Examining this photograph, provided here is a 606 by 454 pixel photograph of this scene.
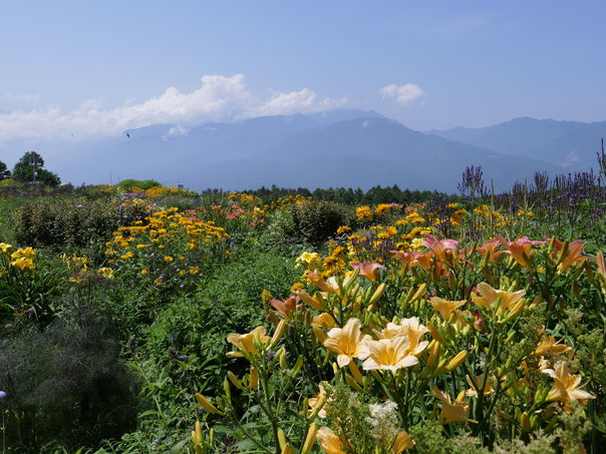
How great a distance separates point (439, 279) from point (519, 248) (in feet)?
0.83

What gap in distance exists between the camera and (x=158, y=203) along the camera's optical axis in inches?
468

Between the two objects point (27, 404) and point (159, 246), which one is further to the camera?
point (159, 246)

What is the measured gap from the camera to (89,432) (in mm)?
2677

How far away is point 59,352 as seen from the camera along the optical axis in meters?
2.77

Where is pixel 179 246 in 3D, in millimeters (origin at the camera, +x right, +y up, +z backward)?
(-1695, -261, -5982)

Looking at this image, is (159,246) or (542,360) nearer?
(542,360)

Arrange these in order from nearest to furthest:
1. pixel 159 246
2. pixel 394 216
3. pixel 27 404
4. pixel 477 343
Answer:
pixel 477 343, pixel 27 404, pixel 159 246, pixel 394 216

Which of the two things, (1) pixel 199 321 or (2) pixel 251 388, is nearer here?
(2) pixel 251 388

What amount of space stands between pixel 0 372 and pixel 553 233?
14.1 feet

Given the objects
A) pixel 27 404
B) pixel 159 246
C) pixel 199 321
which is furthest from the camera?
pixel 159 246

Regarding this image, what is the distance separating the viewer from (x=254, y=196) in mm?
13360

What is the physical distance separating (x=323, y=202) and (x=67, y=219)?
492cm

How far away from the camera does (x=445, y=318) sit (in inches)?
42.5

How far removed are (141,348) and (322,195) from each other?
10894 millimetres

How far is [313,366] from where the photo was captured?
2328 millimetres

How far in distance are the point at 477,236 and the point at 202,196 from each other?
11594 millimetres

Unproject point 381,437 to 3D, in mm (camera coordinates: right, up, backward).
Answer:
(139, -372, -782)

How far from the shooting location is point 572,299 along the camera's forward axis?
183 cm

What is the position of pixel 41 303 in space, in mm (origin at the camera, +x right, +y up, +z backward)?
(-2655, -775, -4412)

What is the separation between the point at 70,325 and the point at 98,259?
3.16 meters

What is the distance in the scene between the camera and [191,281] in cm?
496

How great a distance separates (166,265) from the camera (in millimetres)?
5590
